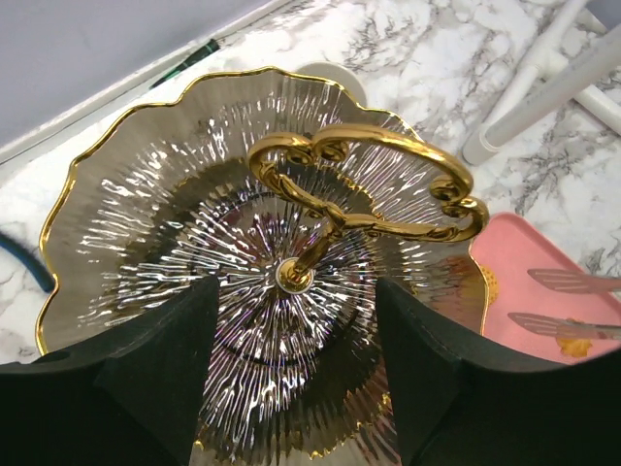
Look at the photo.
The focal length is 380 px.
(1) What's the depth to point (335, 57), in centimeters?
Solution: Approximately 47.9 cm.
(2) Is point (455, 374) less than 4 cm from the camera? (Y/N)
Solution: N
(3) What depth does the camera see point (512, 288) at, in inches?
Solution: It's roughly 17.3 in from the lens.
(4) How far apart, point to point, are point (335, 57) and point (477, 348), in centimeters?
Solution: That's roughly 47.2 cm.
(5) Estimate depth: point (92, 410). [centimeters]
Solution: It's about 6.4 cm away.
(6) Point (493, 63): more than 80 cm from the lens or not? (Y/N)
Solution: N
